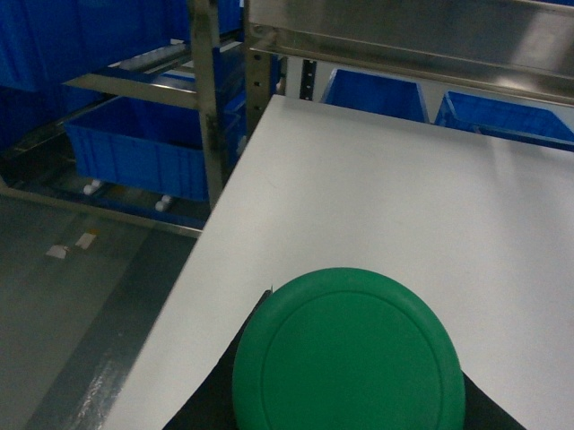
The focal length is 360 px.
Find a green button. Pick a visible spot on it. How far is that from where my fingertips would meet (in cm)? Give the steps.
Where the fingertips would meet: pixel (324, 303), depth ≈ 10.1 cm
Green button: pixel (348, 354), depth ≈ 6.5 cm
Ahead = object depth − fingertip depth = 6.5 − 10.1 = -3.6 cm
Right of the fingertips ≈ 0.1 cm
Down from the fingertips ≈ 0.1 cm
Straight-line distance = √(ahead² + right² + down²) = √((-3.6)² + 0.1² + 0.1²) = 3.6 cm
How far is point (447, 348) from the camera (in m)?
0.062
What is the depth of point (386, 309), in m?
0.063
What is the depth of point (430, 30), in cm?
41.7
